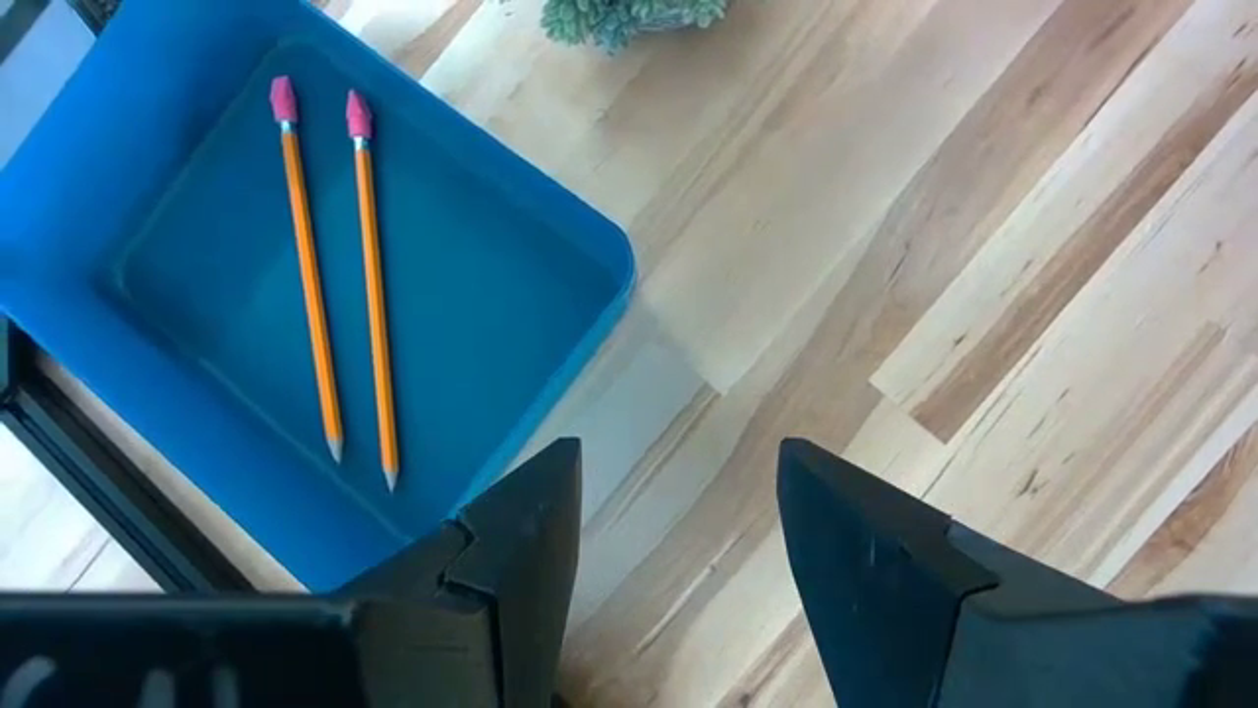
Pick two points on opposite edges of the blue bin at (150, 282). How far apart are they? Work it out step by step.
Actual size: about 25.7 cm
Opposite edges: (52, 108), (518, 447)
Size in pixels = sqrt((518 - 52)^2 + (447 - 108)^2) = 576 px
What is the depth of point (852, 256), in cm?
29.6
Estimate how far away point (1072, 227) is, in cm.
28.3
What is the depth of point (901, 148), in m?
0.295
